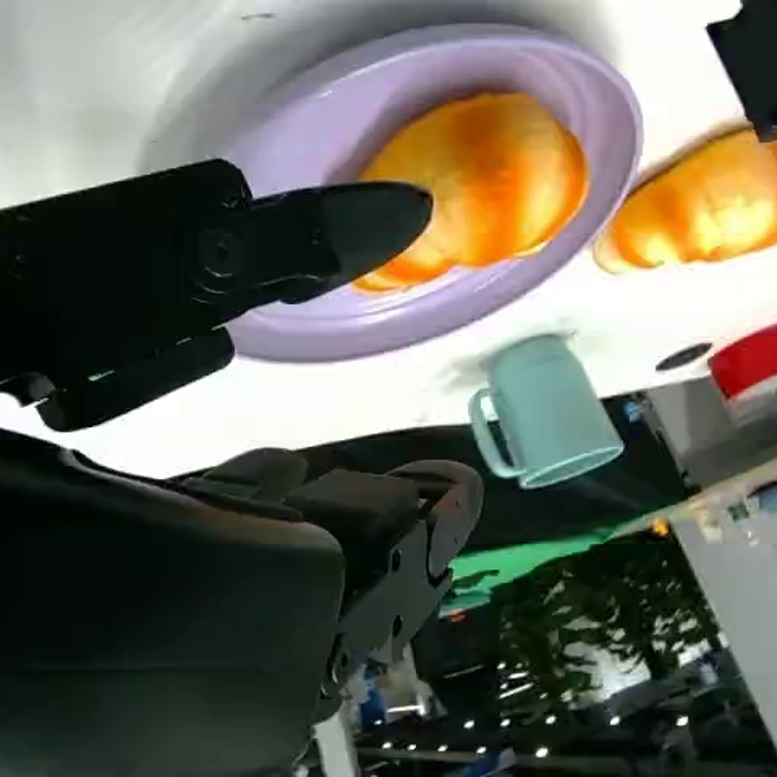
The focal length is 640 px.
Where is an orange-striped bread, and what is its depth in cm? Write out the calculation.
Position in the image: (479, 170)
Edge pixels: (436, 109), (482, 268)
Size in the image = sqrt((482 - 436)^2 + (268 - 109)^2) = 166 px
Physical size ≈ 5.8 cm
Depth = focal length * physical size / size in the image = 640 * 5.8 / 166 = 22.4 cm
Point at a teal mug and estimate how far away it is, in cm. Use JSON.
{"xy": [538, 405], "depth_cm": 44.7}
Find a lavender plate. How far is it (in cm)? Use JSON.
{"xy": [602, 115], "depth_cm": 23.3}
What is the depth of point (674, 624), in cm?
385.9
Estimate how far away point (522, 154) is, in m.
0.212
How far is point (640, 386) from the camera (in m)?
0.692
